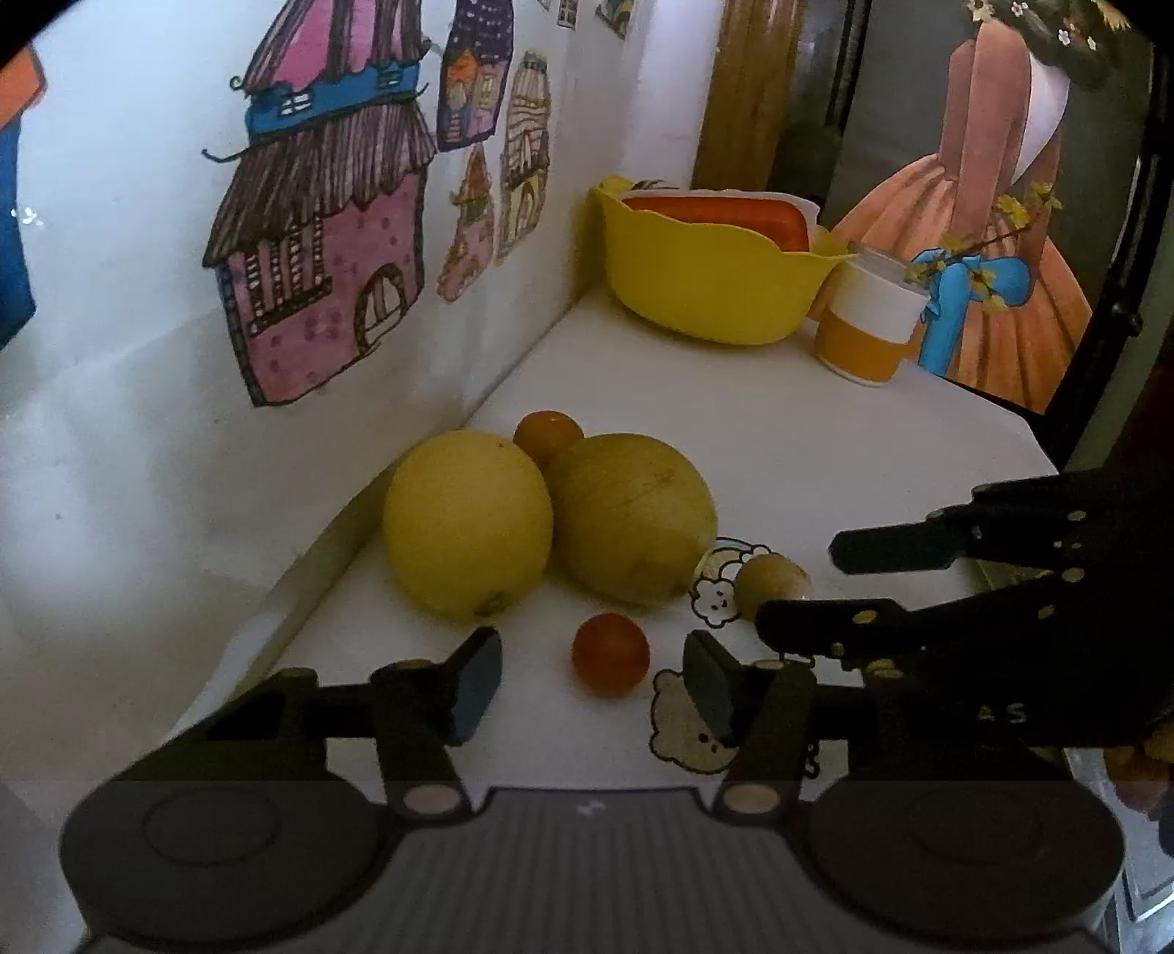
The physical width of the small orange near <609, 654> comes out to 1 in.
As the crow flies, the cup near <874, 310> to the small orange near <609, 654> is 14 in.
The distance from the camera to the small orange near <609, 654> is 6 in.
The distance between the lens and the yellow bowl is 13 in.
